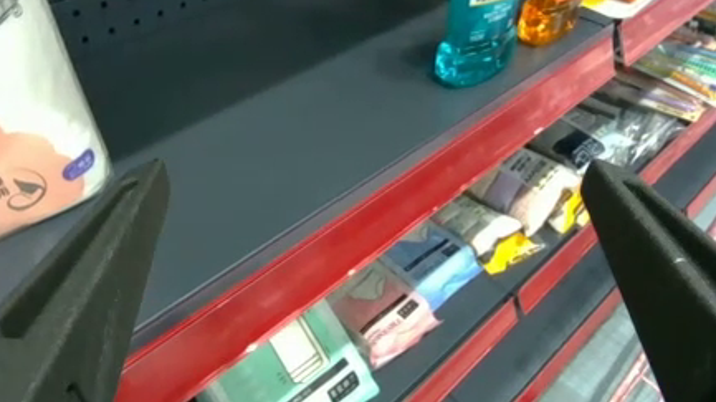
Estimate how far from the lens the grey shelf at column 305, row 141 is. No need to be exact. 40cm
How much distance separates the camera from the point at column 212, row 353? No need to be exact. 30cm
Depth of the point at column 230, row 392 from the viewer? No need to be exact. 62cm
